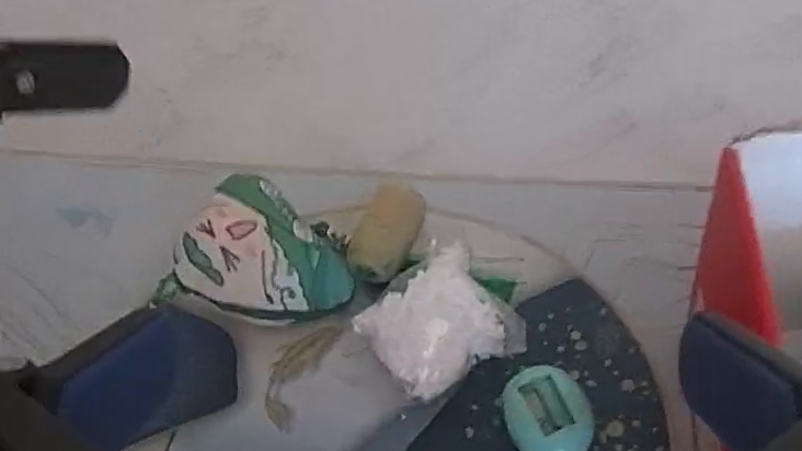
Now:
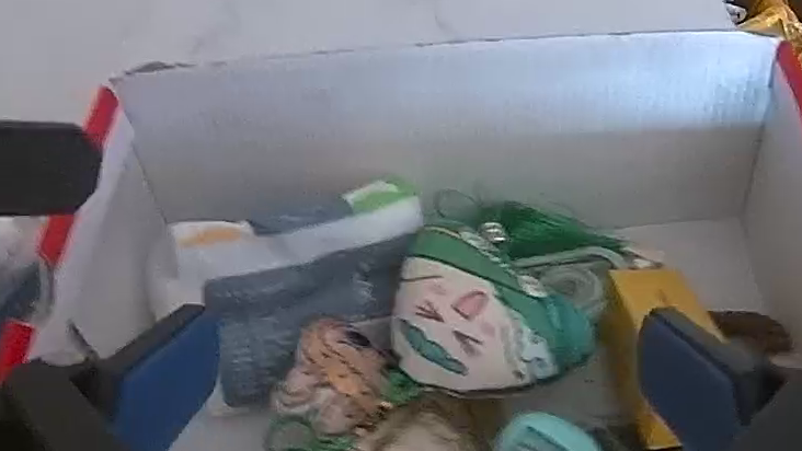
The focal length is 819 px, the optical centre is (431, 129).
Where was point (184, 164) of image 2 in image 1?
[773, 243]
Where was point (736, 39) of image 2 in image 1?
out of view
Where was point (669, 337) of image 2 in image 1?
on the gripper
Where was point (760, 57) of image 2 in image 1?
out of view
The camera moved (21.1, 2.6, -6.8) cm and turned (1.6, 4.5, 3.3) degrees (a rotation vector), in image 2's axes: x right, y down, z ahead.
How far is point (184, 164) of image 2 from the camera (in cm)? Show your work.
Same point in image 1: (773, 243)
Lens distortion: too large to triangulate
Estimated depth ≈ 34.7 cm
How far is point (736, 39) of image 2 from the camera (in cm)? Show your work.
Same point in image 1: out of view, so can't triangulate
Estimated depth ≈ 30.6 cm
